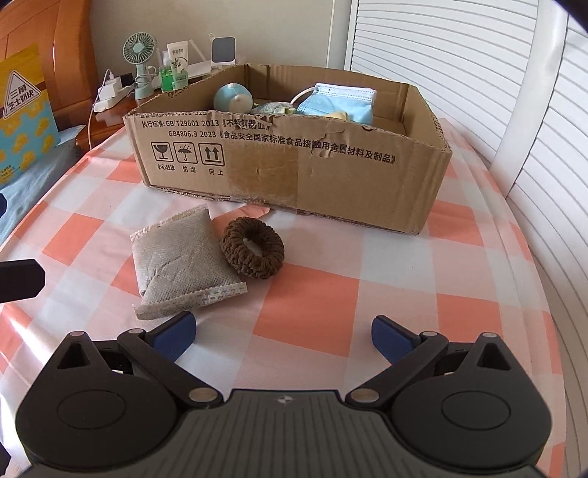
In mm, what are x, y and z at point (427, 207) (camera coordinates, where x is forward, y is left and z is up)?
(172, -99, 32)

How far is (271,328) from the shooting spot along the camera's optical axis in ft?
0.503

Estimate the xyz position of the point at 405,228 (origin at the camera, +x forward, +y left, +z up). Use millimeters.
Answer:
(192, -90, 18)

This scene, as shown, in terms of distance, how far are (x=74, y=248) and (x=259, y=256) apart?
173 millimetres

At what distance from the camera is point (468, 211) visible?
226 millimetres

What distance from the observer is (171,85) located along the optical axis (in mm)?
629

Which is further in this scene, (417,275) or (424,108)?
(424,108)

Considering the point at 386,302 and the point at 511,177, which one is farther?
the point at 511,177

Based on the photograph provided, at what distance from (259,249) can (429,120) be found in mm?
182

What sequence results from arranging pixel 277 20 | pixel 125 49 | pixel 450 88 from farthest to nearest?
pixel 277 20
pixel 125 49
pixel 450 88

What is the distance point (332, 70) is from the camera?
0.321m

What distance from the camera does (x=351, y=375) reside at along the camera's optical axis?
135 millimetres

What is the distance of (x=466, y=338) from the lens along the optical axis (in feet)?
0.470

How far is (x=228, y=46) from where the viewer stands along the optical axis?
56.7cm

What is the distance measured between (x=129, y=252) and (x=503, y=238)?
13.11 inches

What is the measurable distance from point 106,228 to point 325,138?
19.7 centimetres

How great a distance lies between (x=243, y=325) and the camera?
0.504 ft
